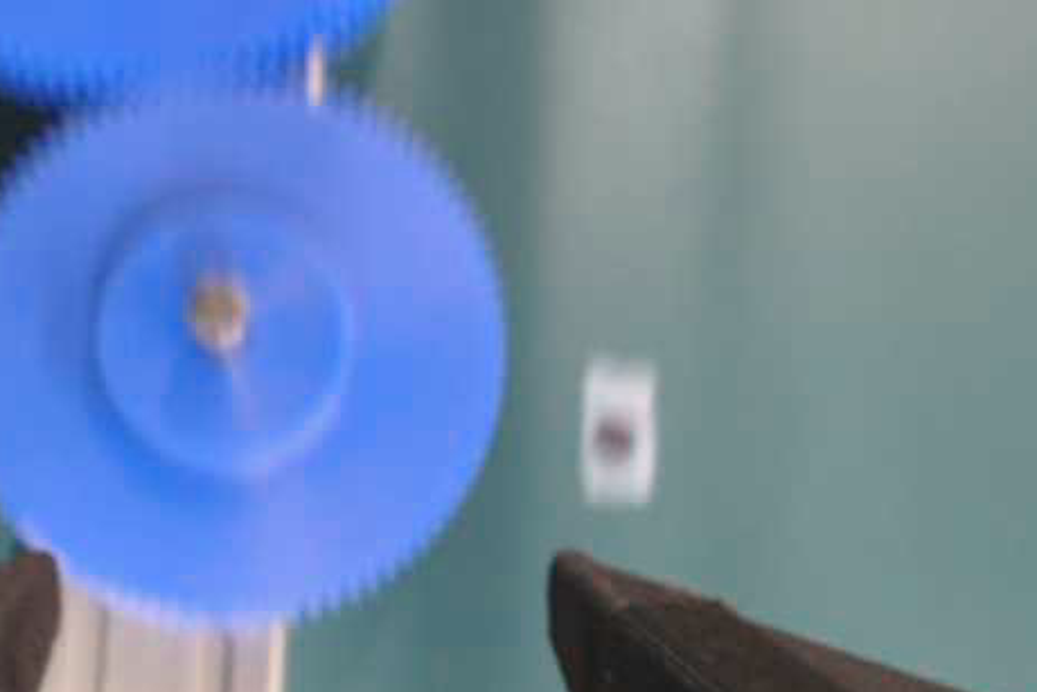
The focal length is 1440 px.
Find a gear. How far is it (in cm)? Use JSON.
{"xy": [228, 341], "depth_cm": 28.6}
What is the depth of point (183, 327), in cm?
30.4
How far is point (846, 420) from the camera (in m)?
0.368
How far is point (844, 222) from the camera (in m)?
0.375
